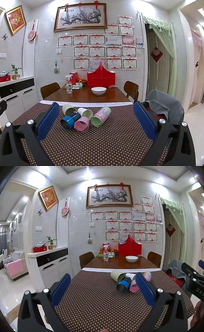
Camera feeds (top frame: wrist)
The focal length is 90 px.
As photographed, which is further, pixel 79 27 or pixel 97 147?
pixel 79 27

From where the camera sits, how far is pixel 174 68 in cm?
156.7

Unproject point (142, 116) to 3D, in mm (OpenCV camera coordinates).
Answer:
(45, 38, 90)

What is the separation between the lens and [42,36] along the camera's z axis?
1.340m

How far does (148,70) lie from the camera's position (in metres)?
2.439

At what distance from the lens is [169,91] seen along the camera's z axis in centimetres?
178.6

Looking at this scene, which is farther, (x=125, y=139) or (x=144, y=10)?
(x=144, y=10)

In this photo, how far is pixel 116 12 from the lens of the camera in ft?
4.371

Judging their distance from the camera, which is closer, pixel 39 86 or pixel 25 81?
pixel 25 81

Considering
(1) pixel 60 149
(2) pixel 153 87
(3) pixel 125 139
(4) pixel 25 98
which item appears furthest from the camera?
(2) pixel 153 87

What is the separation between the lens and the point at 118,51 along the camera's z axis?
1.484 meters

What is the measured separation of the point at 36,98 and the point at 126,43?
2.036m

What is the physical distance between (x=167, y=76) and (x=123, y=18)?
166.6 centimetres

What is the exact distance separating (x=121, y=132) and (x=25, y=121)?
1.860 ft

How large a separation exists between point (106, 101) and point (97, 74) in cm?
60.4

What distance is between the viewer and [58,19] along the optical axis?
1287 mm

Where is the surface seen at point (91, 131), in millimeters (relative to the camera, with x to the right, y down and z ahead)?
(-52, 249, 416)

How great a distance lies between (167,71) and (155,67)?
1.319 ft

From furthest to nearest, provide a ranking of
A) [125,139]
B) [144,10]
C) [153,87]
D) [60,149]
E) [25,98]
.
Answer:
1. [153,87]
2. [144,10]
3. [25,98]
4. [125,139]
5. [60,149]

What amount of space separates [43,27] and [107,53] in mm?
1390

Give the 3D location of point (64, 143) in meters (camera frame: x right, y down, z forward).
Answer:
(-0.157, 0.270, 0.315)

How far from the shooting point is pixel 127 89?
1.317 meters

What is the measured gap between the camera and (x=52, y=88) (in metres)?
1.129
